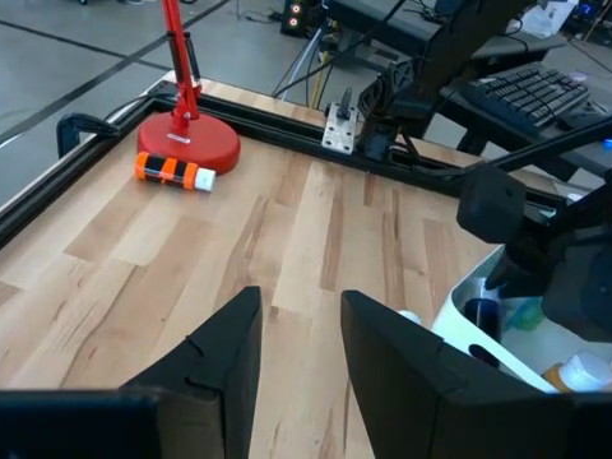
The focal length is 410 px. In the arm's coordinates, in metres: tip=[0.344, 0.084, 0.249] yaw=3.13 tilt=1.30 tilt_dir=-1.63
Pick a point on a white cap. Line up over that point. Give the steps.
White cap: pixel (585, 374)
Where the gripper would land: below the image
Offset right in the image ≈ 0.258 m
Offset up in the image ≈ 0.110 m
Image right, in the arm's axes = (cos(yaw), sin(yaw)) = (cos(3.13), sin(3.13)) = (-1.000, 0.012)
Image up, in the arm's axes = (-sin(yaw), cos(yaw)) = (-0.012, -1.000)
Move = offset right * image right + offset up * image up = 0.258 * (-1.000, 0.012) + 0.110 * (-0.012, -1.000) = (-0.259, -0.107) m
Target = tip + move = (0.344, 0.084) + (-0.259, -0.107) = (0.085, -0.023) m
Distance to move = sqrt((-0.259)^2 + (-0.107)^2) = 0.280 m
Lined up already (within 0.02 m)? 0.280 >= 0.02, so no
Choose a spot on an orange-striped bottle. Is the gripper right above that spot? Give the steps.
Orange-striped bottle: pixel (157, 170)
Where the gripper would land: below the image
Offset right in the image ≈ -0.116 m
Offset up in the image ≈ 0.387 m
Image right, in the arm's axes = (cos(yaw), sin(yaw)) = (cos(3.13), sin(3.13)) = (-1.000, 0.012)
Image up, in the arm's axes = (-sin(yaw), cos(yaw)) = (-0.012, -1.000)
Move = offset right * image right + offset up * image up = -0.116 * (-1.000, 0.012) + 0.387 * (-0.012, -1.000) = (0.111, -0.388) m
Target = tip + move = (0.344, 0.084) + (0.111, -0.388) = (0.455, -0.304) m
Distance to move = sqrt(0.111^2 + (-0.388)^2) = 0.404 m
Lined up (within 0.02 m)? 0.404 >= 0.02, so no
